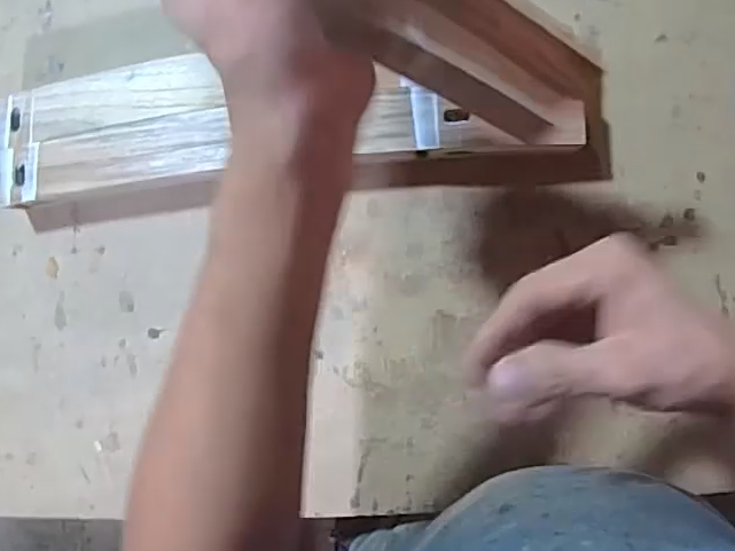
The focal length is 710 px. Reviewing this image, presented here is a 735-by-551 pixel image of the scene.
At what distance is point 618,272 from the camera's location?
29.7cm

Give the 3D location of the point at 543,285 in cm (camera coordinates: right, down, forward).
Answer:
(7.9, 0.4, 31.3)

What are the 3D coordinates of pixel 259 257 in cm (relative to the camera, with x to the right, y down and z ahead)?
(-4.4, -0.8, 28.7)

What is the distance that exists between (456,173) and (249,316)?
0.268 metres

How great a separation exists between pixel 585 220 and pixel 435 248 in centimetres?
11.4

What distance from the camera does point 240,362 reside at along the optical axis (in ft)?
0.953

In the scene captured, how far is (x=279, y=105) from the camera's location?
27.0cm

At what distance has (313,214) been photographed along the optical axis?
294 mm

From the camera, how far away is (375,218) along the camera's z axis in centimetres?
52.7

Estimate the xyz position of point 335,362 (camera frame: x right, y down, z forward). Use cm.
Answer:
(-2.4, 6.5, 53.2)

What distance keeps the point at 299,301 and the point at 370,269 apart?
0.741ft

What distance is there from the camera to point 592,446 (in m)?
0.510

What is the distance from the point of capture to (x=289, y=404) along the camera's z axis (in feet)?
1.064

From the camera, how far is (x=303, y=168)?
280 millimetres

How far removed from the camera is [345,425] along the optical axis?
532 mm
